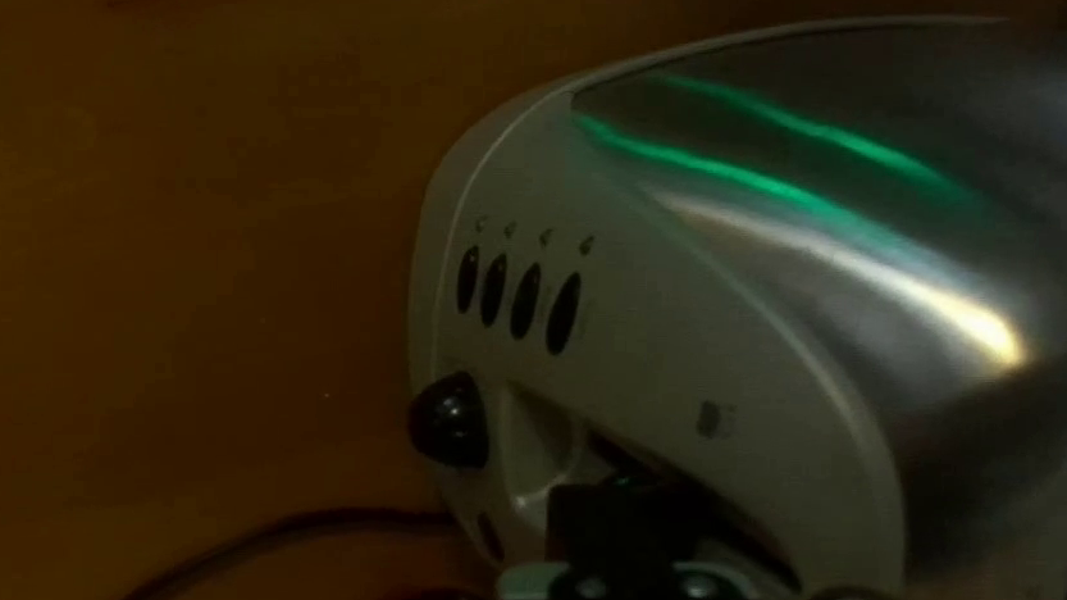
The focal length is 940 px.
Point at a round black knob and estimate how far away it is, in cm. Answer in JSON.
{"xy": [447, 409], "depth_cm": 23.6}
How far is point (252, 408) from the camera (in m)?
0.298
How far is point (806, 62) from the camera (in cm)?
23.8
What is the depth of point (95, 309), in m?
0.271
